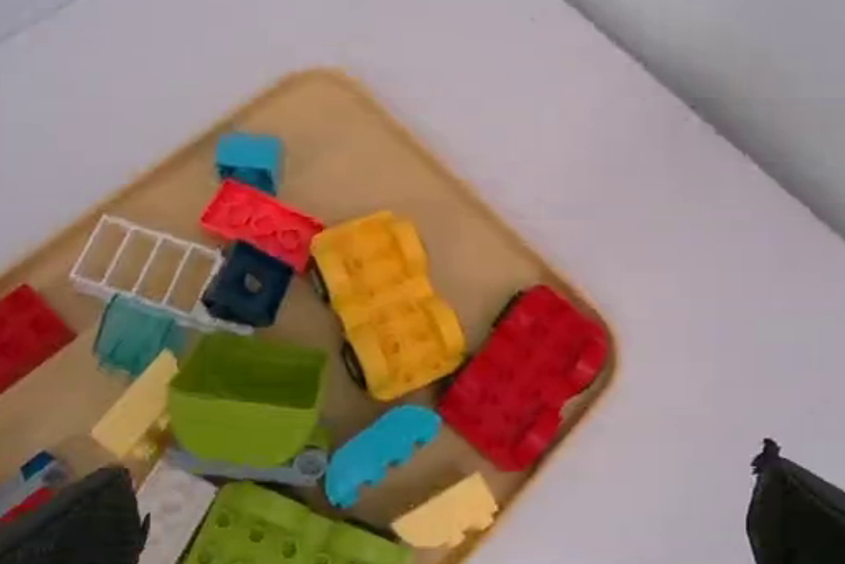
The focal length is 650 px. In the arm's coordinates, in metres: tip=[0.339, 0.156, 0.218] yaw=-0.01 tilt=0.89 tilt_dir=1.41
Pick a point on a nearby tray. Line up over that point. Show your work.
Nearby tray: pixel (329, 133)
Where the gripper would land: (359, 534)
Offset right in the picture ≈ -0.028 m
Offset up in the picture ≈ 0.228 m
Picture right, in the arm's axes = (cos(yaw), sin(yaw)) = (cos(-0.01), sin(-0.01)) = (1.000, -0.010)
Picture up, in the arm's axes = (-sin(yaw), cos(yaw)) = (0.010, 1.000)
Move = offset right × picture right + offset up × picture up = -0.028 × (1.000, -0.010) + 0.228 × (0.010, 1.000) = (-0.026, 0.228) m
Goal = tip + move = (0.339, 0.156) + (-0.026, 0.228) = (0.313, 0.384) m
Distance to move = √((-0.026)² + 0.228²) = 0.229 m
Lined up already (within 0.02 m)? 0.229 ≥ 0.02, so no
